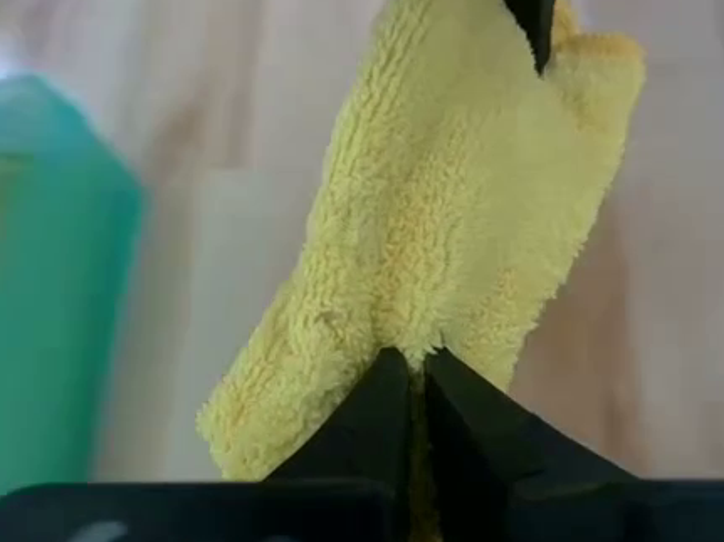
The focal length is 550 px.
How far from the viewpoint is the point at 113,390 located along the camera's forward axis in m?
0.227

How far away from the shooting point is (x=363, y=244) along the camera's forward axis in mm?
106

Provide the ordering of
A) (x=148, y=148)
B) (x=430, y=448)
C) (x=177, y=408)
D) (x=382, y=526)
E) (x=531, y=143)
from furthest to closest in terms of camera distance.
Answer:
(x=148, y=148), (x=177, y=408), (x=531, y=143), (x=430, y=448), (x=382, y=526)

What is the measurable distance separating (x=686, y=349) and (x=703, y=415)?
0.020 metres

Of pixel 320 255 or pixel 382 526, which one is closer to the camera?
pixel 382 526

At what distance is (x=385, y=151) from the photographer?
0.109 metres

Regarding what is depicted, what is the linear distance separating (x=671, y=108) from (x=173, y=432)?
22.1cm

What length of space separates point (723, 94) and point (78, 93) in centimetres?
31.1

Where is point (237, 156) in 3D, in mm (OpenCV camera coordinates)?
(-57, -52, 251)

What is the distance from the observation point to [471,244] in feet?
0.383

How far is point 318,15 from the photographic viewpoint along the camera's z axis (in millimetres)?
264

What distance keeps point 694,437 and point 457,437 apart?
0.121m

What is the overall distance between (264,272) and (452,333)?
0.127m

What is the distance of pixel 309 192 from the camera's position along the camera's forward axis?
23.0 centimetres

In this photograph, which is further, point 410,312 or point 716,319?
point 716,319

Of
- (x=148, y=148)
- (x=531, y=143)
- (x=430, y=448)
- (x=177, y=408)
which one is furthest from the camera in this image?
(x=148, y=148)

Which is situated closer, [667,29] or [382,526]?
[382,526]

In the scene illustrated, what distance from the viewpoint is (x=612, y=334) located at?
0.174 metres

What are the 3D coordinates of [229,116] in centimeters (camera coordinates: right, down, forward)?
(-6.4, -7.4, 26.1)

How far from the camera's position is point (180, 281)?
236 mm

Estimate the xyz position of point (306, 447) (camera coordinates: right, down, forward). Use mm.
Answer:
(-7, 21, 66)

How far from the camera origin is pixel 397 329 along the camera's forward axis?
10.5 cm

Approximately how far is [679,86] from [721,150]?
0.029m
